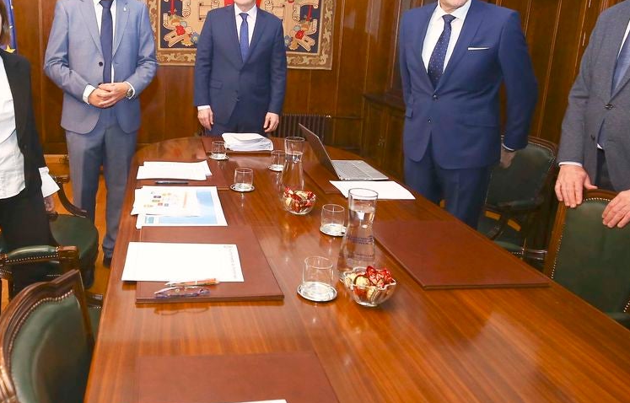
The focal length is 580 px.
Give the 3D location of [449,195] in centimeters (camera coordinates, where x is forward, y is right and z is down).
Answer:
(276, 61, -3)

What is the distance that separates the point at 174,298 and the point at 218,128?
2348 millimetres

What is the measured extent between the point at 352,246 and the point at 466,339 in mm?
399

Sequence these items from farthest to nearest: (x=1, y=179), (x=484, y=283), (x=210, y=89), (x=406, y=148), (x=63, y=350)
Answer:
1. (x=210, y=89)
2. (x=406, y=148)
3. (x=1, y=179)
4. (x=484, y=283)
5. (x=63, y=350)

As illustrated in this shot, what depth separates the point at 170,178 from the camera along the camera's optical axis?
7.14 ft

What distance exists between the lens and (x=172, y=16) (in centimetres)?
506

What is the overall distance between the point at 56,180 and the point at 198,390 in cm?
194

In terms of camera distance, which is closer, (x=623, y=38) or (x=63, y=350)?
(x=63, y=350)

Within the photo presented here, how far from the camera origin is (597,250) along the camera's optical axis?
6.09 ft

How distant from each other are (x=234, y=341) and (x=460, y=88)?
6.15ft

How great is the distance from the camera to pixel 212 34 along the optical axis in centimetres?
343

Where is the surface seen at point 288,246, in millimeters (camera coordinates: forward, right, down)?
(1638, -81, 125)

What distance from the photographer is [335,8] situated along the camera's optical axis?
5454mm

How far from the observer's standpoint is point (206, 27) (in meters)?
3.44

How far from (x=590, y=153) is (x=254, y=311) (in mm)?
1602

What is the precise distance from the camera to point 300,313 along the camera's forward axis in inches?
50.2

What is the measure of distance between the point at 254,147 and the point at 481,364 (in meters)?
1.83

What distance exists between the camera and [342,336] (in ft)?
3.94

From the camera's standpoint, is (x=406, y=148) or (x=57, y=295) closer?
(x=57, y=295)

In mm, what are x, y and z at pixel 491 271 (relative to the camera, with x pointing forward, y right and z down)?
(1584, 451, 178)

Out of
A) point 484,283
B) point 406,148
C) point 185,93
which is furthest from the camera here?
point 185,93

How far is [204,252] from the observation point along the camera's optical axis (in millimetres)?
1518

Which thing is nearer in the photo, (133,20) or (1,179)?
(1,179)
